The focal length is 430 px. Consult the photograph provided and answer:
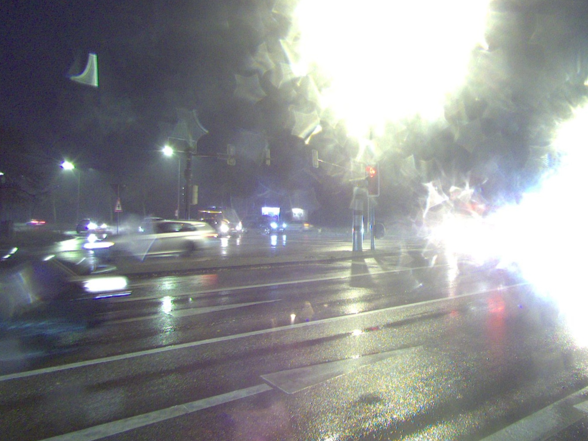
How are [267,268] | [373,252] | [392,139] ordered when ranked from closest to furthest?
[267,268] → [373,252] → [392,139]

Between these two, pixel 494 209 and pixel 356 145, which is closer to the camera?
pixel 494 209

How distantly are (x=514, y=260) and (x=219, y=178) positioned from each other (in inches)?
2100

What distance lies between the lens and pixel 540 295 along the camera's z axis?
24.1 ft

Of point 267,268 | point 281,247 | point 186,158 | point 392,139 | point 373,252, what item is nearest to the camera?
point 267,268

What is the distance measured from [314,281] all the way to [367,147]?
370 inches

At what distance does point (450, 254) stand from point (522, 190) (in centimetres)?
383

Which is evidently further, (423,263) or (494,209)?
(423,263)

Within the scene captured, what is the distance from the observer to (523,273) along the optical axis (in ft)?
32.4

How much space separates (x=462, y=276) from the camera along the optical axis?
9790mm

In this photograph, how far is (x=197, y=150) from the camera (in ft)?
90.3

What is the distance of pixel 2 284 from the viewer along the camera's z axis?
14.9 feet

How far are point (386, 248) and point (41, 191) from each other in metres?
31.1

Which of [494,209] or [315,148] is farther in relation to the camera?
[315,148]

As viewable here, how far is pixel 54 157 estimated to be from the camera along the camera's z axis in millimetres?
37036

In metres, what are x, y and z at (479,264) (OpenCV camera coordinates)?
(5.37, 1.23, 12.03)

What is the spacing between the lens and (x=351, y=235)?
17.0 meters

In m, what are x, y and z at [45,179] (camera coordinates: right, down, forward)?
(-19.69, -3.14, 36.36)

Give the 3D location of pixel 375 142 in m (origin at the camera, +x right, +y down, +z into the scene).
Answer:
(3.28, -3.01, 16.91)

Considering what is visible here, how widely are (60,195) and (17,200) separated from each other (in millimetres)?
4208

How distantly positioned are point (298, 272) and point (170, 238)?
7.76 m

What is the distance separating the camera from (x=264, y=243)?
21483mm

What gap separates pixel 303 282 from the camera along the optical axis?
8968 mm
